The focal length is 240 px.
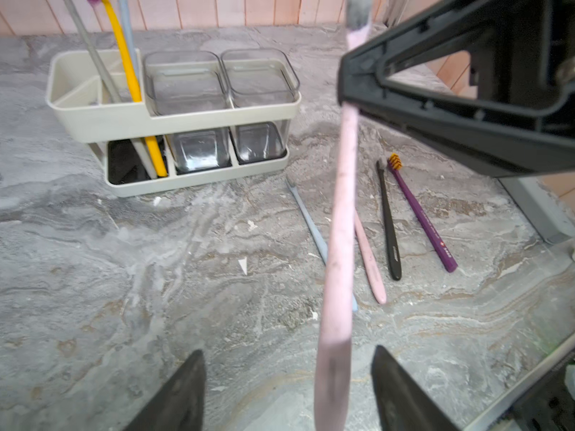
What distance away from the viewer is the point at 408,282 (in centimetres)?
29.4

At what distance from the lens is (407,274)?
0.299m

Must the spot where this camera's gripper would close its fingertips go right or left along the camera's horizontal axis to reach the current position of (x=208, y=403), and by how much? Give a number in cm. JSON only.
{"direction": "left", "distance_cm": 6.9}

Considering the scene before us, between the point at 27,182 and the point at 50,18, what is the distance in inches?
13.11

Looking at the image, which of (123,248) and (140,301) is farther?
(123,248)

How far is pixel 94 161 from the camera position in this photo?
30.7 cm

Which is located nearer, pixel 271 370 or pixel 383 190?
pixel 271 370

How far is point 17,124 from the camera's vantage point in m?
0.317

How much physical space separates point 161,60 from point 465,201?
44.2 centimetres

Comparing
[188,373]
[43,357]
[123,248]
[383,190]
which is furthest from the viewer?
[383,190]

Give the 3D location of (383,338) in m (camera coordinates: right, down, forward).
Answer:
(0.104, 0.125, 0.257)

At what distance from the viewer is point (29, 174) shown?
286mm

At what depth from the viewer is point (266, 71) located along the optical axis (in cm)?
27.4

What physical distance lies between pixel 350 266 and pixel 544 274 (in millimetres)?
421

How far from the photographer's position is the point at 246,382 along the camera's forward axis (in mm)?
219

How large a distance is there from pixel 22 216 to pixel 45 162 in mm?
72

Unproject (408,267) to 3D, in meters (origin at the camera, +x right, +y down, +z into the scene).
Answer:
(0.153, 0.062, 0.304)

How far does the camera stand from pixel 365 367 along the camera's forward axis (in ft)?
0.789

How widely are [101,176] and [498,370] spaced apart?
50.7cm

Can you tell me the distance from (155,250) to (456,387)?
1.135 ft

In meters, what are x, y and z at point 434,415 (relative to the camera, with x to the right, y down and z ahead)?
(0.038, 0.048, 0.061)

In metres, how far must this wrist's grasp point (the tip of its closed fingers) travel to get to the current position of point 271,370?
0.159

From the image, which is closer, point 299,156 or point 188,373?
point 188,373

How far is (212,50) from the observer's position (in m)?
0.459

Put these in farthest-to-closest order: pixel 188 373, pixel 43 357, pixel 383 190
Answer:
pixel 383 190
pixel 43 357
pixel 188 373

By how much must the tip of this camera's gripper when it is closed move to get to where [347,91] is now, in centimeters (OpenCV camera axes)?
(2.4, -9.9, 0.4)

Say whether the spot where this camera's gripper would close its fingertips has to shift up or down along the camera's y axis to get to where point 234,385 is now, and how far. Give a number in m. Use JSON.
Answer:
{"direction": "down", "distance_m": 0.093}
